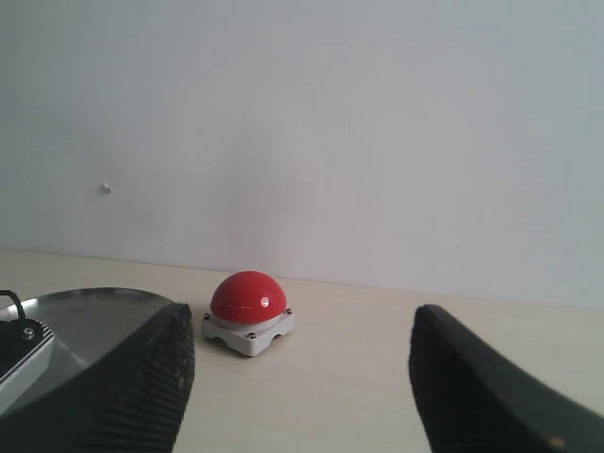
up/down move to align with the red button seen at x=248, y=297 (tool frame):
20 centimeters down
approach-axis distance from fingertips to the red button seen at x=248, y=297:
36 centimeters
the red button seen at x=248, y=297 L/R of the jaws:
Left
